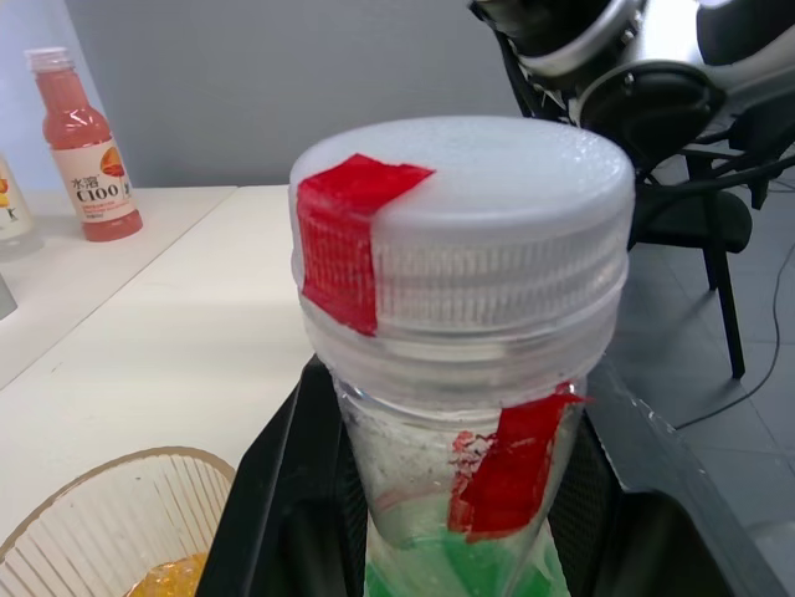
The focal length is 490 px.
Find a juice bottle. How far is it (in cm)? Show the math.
Position in the image: (78, 136)
Endpoints: (52, 153), (110, 130)
Apparent size = sqrt((110 - 52)**2 + (153 - 130)**2) = 62 px
Real size ~ 6.2 cm
Depth = focal length * real size / apparent size = 490 * 6.2 / 62 = 49.0 cm
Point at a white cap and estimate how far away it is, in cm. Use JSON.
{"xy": [42, 59], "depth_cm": 47.3}
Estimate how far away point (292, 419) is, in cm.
6.4
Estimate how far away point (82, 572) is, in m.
0.150
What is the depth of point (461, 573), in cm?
6.9
